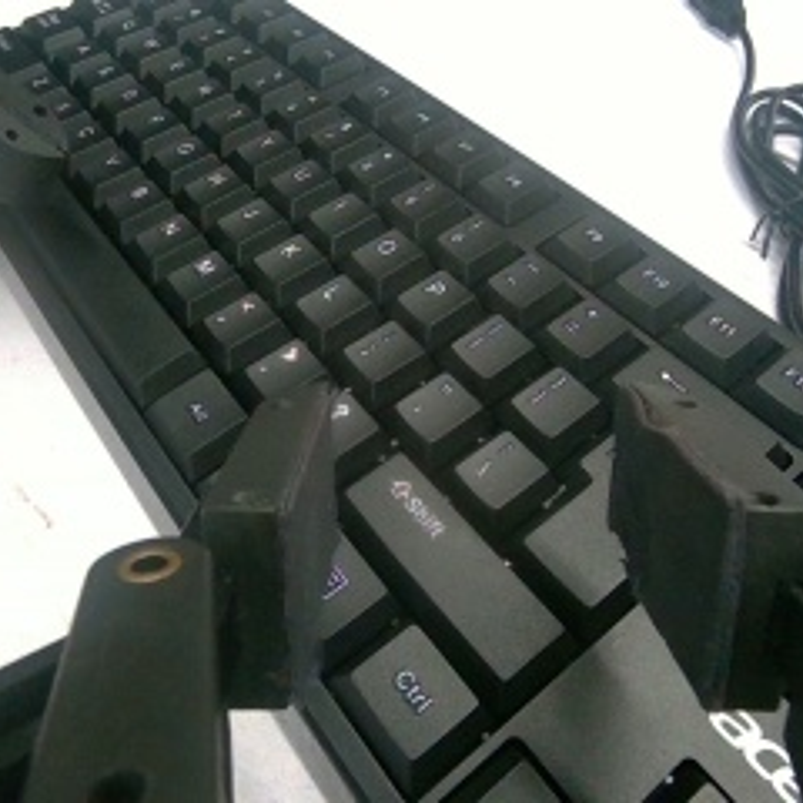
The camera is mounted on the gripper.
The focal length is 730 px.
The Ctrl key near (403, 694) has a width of 17 millimetres.
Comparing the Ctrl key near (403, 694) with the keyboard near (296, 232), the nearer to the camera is the Ctrl key.
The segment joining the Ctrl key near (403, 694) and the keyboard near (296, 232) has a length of 120 millimetres.
